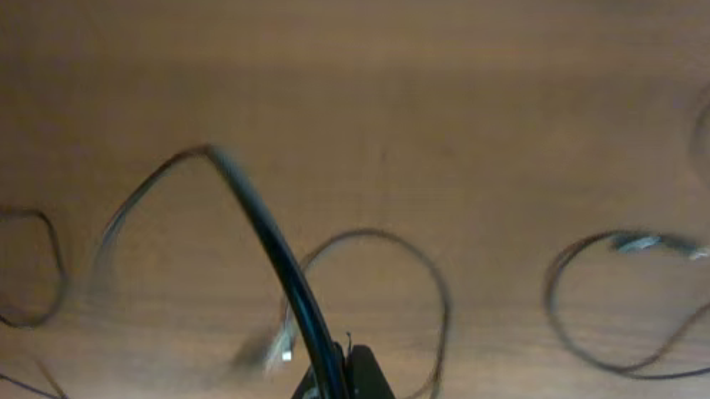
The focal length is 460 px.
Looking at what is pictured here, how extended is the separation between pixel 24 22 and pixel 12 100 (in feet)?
0.28

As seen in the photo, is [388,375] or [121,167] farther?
[121,167]

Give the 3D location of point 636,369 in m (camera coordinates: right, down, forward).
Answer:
(0.261, 0.158, 0.423)

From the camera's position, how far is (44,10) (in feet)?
1.57

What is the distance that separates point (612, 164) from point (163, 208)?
438 mm

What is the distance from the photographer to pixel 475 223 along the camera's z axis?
0.44 metres

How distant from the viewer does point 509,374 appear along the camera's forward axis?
0.42 m

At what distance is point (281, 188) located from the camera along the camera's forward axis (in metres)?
0.45

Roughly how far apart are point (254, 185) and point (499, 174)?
0.24m

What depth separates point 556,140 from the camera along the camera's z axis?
0.45 meters

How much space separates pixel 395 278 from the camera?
438 mm

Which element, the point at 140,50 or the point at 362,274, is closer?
the point at 362,274

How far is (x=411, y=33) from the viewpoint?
46.6 centimetres

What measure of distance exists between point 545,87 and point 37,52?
0.52 m

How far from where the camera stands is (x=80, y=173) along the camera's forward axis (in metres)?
0.46

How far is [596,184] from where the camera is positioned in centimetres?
44.3

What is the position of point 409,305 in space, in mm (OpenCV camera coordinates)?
(52, 100, 435)

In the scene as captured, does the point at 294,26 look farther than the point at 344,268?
Yes

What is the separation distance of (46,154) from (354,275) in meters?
0.33

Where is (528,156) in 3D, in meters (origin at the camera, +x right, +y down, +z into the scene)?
(0.168, -0.042, 0.448)

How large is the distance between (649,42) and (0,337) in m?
0.70
